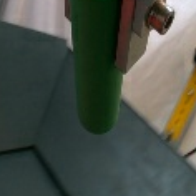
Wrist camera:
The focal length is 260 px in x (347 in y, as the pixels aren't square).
Compute the depth of the spot at pixel x=195, y=161 in camera coordinates. In inches, please. Leave out the unit.
24.0
Tell me how far into the scene the spot at pixel x=171, y=102 sits, measured from the camera. In inches, please. Leave out the unit.
25.0
please estimate depth for the spot at pixel x=166, y=69
In inches, please. Leave out the unit.
25.0
Can you tell how far the spot at pixel x=193, y=22 is from the camera, in inches? Leave out the unit.
23.7
What's the distance from my viewpoint to the spot at pixel x=176, y=186, in inches? Leave out the unit.
19.8
How far do you reckon the spot at pixel x=60, y=146 is from the spot at pixel x=128, y=142, in inches? Leave out the unit.
5.7
What distance is the spot at pixel x=128, y=142 from the camera at, in inches? Leave out the unit.
21.8
